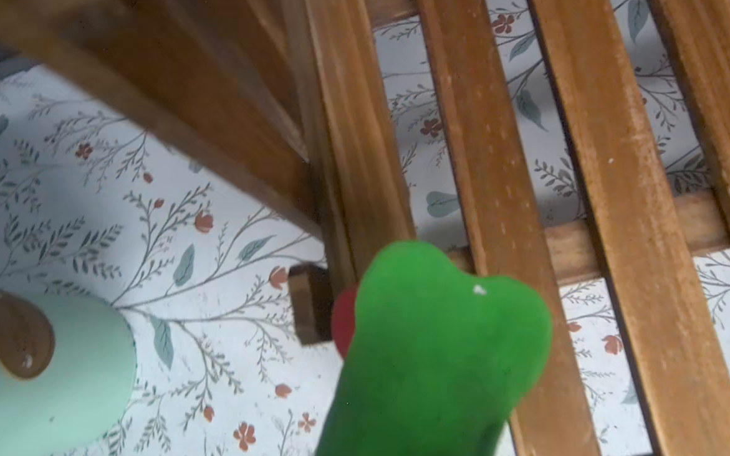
**which of the point at x=120, y=308 and the point at x=244, y=118 does the camera see from farther away
Use a full sentence.**
For the point at x=120, y=308 versus the point at x=244, y=118, the deeper object is the point at x=120, y=308.

**I'm trying to figure out if the point at x=654, y=12 or the point at x=278, y=382 is closer to the camera. Which? Use a full sentence.**
Comparing the point at x=654, y=12 and the point at x=278, y=382, the smaller distance from the camera belongs to the point at x=654, y=12.

**Hey, which is nearer the camera, the point at x=672, y=8 or the point at x=40, y=407? Use a full sentence.**
For the point at x=672, y=8 versus the point at x=40, y=407, closer to the camera is the point at x=672, y=8.

**Guess how far the point at x=46, y=104 is from the lens. In m, please. Use a full sentence.**
The point at x=46, y=104 has a depth from the camera of 0.379 m.

**The point at x=244, y=118 and the point at x=40, y=407: distance? In m, please. Use a full sentence.**
In the real scene, the point at x=244, y=118 and the point at x=40, y=407 are separated by 0.240 m, point to point.

**Any idea how far the point at x=120, y=308 is from the point at x=654, y=12? In m, please. Use a full sentence.**
The Euclidean distance from the point at x=120, y=308 to the point at x=654, y=12 measures 0.363 m.

